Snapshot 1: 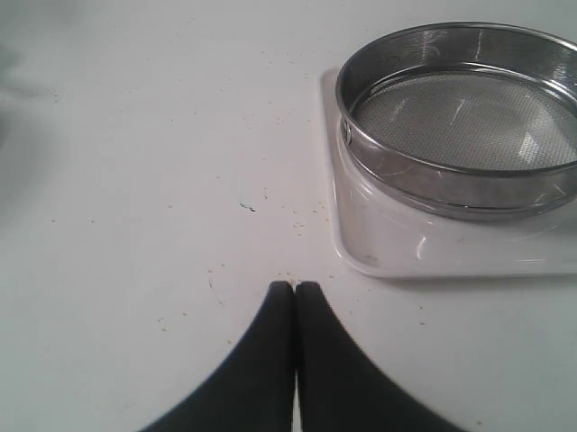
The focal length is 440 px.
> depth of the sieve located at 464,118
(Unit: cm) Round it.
38 centimetres
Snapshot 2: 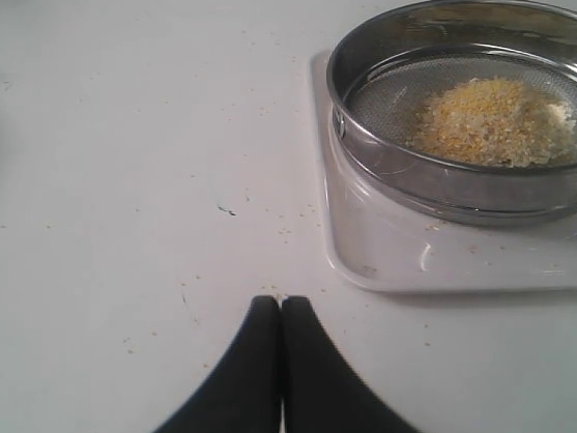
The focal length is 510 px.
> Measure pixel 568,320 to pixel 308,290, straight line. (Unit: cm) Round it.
13 centimetres
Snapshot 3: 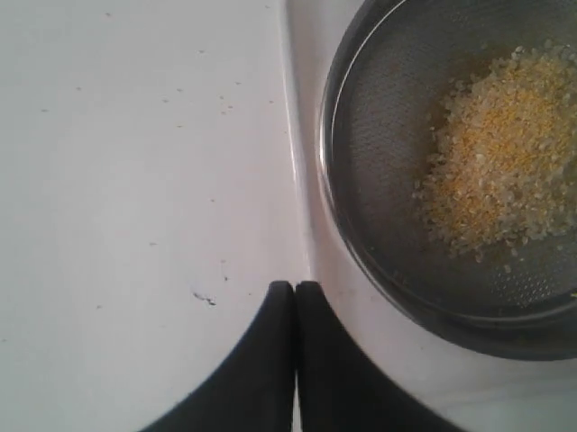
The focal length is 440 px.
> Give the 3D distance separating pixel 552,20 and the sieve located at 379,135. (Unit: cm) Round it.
12 centimetres
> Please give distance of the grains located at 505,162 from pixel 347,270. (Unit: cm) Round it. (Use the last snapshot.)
10 centimetres
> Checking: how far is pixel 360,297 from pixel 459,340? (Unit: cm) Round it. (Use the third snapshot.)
6 centimetres
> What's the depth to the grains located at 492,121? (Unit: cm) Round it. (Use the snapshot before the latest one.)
34 centimetres
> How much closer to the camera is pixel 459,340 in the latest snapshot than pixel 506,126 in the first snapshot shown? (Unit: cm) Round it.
16 centimetres
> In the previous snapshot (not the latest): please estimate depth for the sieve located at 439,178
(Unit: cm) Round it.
28 centimetres
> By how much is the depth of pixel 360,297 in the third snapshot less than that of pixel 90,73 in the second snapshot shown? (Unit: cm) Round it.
19 centimetres
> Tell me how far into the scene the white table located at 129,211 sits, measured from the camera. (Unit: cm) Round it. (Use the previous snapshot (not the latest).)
33 centimetres
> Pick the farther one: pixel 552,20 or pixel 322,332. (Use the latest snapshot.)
Pixel 552,20
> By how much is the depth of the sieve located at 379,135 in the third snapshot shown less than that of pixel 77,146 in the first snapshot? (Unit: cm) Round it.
13 centimetres
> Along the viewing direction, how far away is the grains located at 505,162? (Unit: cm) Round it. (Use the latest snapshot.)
24 centimetres
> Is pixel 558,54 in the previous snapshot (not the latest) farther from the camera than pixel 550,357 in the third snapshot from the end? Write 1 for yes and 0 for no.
1
